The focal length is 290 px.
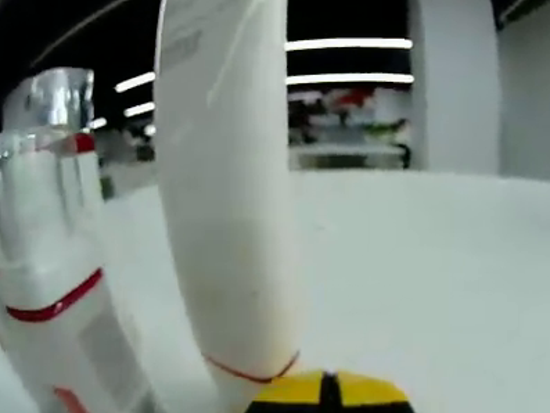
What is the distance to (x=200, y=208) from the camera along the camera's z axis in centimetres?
8.6

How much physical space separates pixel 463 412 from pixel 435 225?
287 millimetres

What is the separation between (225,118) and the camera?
0.08 m

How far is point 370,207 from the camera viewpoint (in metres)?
0.45

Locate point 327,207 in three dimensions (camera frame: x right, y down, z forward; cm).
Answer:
(8.4, 0.1, 46.6)

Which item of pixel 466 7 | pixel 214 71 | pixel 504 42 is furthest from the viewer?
pixel 504 42

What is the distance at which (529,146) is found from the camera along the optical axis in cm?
225.1

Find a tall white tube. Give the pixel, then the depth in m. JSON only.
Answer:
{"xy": [232, 175], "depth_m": 0.083}

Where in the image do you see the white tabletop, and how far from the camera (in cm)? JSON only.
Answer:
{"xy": [518, 313], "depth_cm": 13.9}

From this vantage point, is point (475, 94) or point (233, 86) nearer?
point (233, 86)

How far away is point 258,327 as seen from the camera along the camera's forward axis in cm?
9.5

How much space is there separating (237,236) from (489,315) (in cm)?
17.4

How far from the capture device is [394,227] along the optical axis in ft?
1.11

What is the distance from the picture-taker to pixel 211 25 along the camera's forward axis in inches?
2.90

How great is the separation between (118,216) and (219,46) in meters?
0.60

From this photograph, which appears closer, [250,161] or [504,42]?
[250,161]

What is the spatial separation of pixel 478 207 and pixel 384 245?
0.831ft

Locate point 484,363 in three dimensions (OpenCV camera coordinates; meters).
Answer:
(0.108, 0.082, 0.109)

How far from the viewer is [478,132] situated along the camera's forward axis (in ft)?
6.76

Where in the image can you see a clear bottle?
[61, 286]
